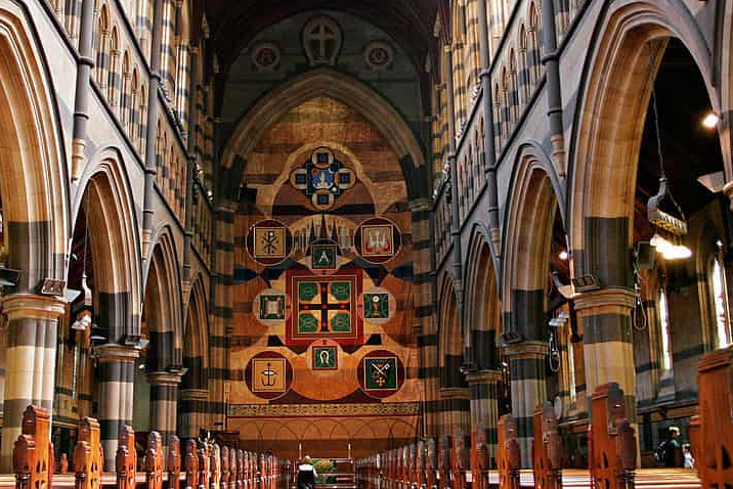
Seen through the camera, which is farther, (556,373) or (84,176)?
(556,373)

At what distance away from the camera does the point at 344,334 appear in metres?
30.3

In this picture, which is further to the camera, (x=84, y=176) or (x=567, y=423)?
(x=567, y=423)

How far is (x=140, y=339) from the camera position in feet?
55.0

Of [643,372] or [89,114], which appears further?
[643,372]

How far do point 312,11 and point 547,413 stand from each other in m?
27.7

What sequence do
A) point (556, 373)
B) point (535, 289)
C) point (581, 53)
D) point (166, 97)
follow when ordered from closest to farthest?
point (581, 53) → point (535, 289) → point (166, 97) → point (556, 373)

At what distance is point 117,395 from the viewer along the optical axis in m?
16.7

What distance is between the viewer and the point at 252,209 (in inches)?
1220

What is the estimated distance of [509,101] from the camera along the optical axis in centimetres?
1743

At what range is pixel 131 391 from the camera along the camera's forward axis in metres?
17.0

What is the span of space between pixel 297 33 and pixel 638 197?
15.4 meters

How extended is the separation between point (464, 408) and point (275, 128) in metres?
11.9

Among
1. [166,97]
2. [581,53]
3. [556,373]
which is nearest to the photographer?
[581,53]

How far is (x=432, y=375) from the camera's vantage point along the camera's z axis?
28895 millimetres

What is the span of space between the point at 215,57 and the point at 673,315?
53.9 ft

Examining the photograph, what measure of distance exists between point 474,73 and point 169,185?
7731 millimetres

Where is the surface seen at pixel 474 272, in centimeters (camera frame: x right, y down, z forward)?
(257, 67, 2145)

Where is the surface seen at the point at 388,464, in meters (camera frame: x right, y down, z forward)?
(0.36, 3.61, 14.58)

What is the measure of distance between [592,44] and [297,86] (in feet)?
65.3

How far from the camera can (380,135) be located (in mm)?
31582

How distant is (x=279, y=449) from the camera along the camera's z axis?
2918cm

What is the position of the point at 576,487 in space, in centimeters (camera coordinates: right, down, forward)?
(129, 149, 551)
